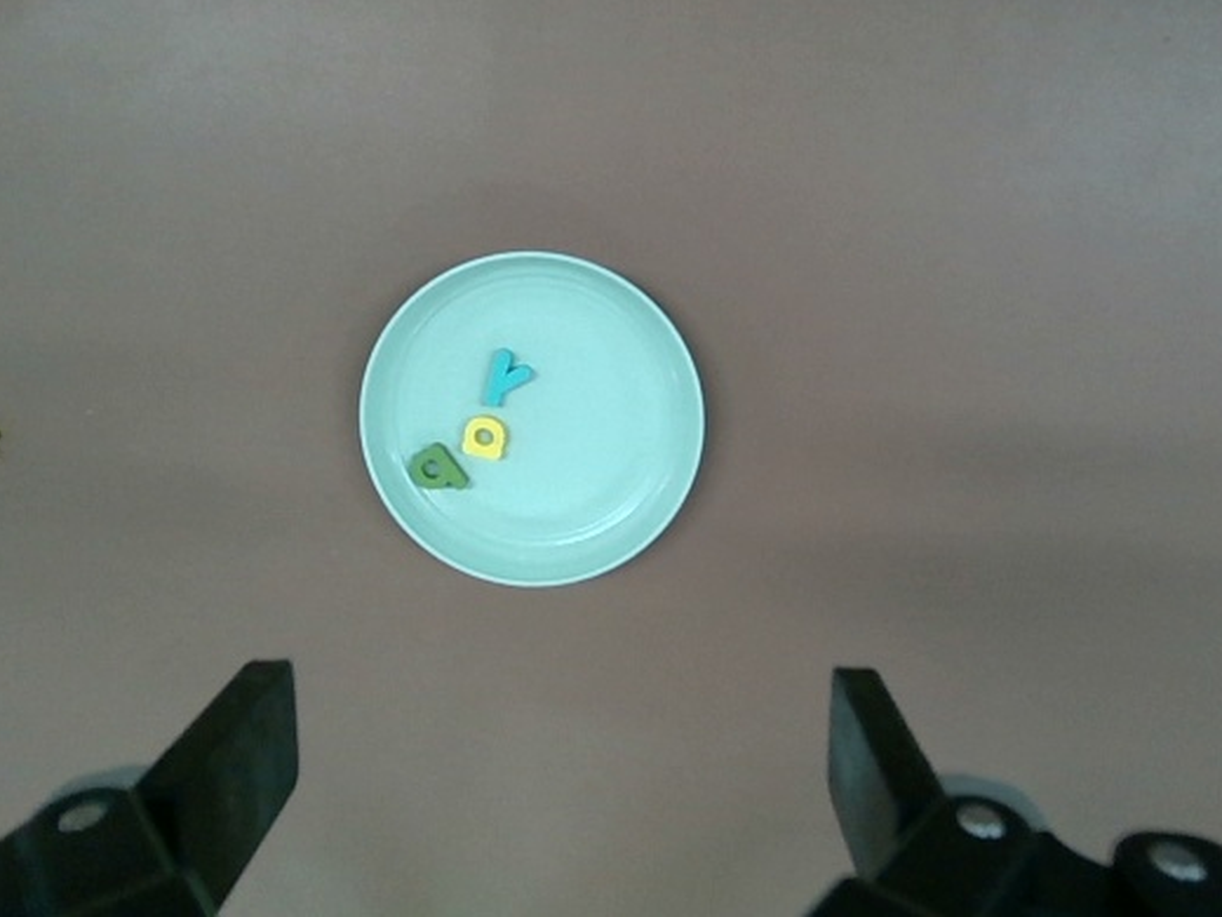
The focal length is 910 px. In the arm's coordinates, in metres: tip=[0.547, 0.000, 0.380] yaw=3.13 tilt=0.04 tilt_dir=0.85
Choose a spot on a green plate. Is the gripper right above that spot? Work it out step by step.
Green plate: at (614, 497)
Where the gripper would land: (622, 365)
Offset right in the picture ≈ -0.005 m
Offset up in the picture ≈ -0.081 m
Picture right, in the arm's axes = (cos(yaw), sin(yaw)) = (cos(3.13), sin(3.13)) = (-1.000, 0.012)
Picture up, in the arm's axes = (-sin(yaw), cos(yaw)) = (-0.012, -1.000)
Move = offset right * picture right + offset up * picture up = -0.005 * (-1.000, 0.012) + (-0.081) * (-0.012, -1.000) = (0.006, 0.081) m
New position = tip + move = (0.547, 0.000) + (0.006, 0.081) = (0.553, 0.081) m
Distance to move = sqrt(0.006^2 + 0.081^2) = 0.081 m
Lined up (within 0.02 m)? 0.081 >= 0.02, so no
